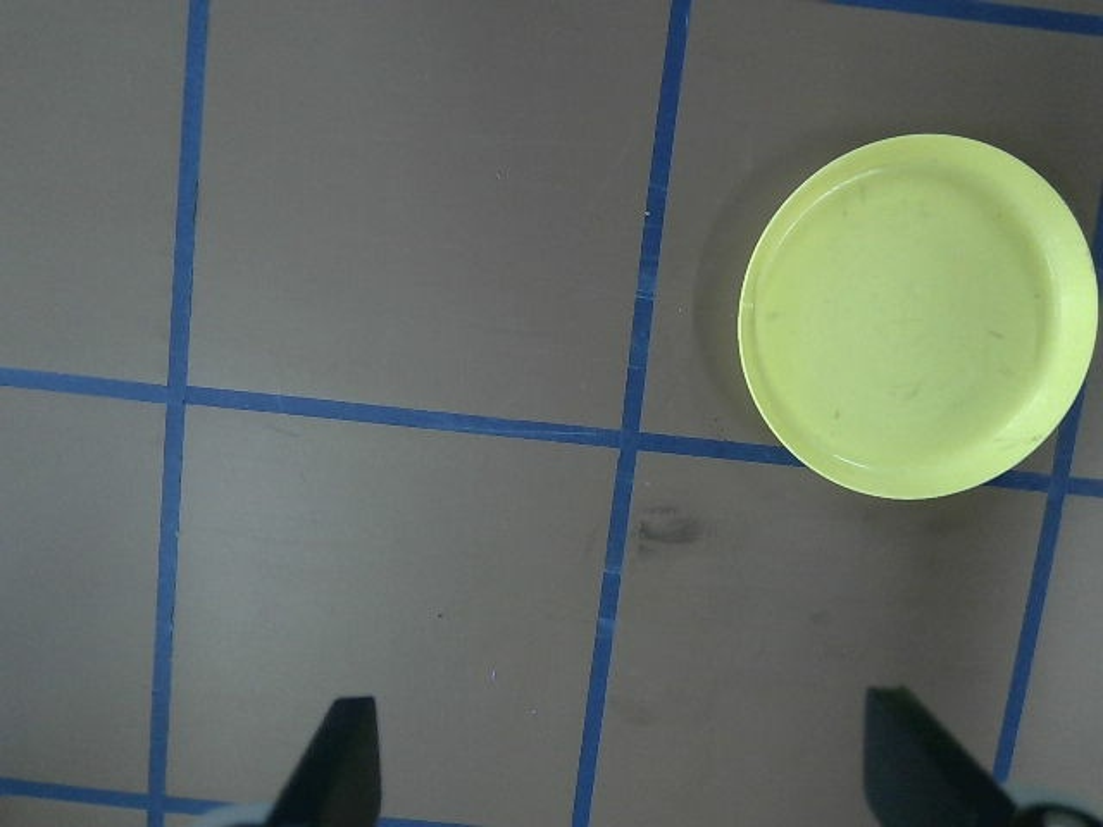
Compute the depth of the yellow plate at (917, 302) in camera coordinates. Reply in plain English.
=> Estimated at 41.9 centimeters.
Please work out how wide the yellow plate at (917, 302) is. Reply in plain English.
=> I'd put it at 18.4 centimeters.
